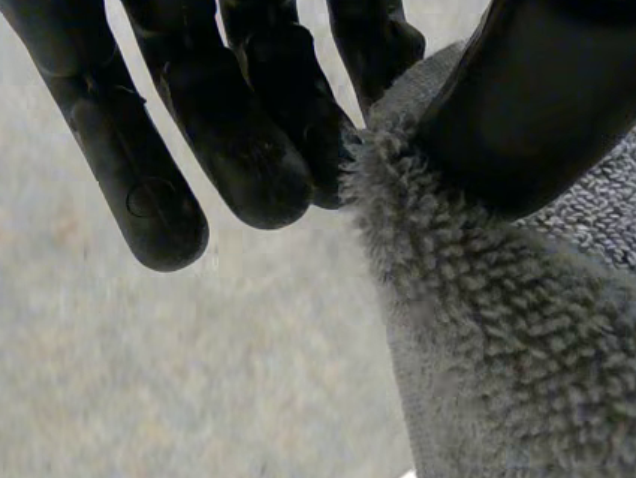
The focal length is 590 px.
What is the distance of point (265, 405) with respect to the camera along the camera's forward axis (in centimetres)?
60.2

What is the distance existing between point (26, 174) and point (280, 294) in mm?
270

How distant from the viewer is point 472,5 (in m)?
0.76

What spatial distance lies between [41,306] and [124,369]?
96mm

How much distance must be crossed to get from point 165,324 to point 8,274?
0.15 meters

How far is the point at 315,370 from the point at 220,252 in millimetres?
160

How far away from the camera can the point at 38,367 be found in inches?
21.23

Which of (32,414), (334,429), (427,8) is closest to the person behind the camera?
(32,414)

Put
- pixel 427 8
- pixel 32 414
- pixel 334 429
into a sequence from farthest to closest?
pixel 427 8 → pixel 334 429 → pixel 32 414

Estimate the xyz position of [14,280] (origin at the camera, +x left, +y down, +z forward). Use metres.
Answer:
(0.277, 0.039, 0.544)

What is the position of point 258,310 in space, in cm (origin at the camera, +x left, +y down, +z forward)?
(6.2, 7.5, 61.3)

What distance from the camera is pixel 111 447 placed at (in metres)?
0.55

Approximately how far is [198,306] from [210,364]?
0.196 ft

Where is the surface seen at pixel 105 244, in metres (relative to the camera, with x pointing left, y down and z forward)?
(0.205, 0.006, 0.574)

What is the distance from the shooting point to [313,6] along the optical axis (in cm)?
68.3

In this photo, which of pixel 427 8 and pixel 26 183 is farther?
pixel 427 8

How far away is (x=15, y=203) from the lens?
0.55 m

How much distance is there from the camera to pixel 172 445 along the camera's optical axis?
567 millimetres

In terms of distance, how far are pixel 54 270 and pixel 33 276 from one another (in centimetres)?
1.8

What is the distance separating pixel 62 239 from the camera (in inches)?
22.13

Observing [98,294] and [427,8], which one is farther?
[427,8]

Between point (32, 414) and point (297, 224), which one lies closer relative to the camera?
point (32, 414)

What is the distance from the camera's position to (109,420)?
1.811ft
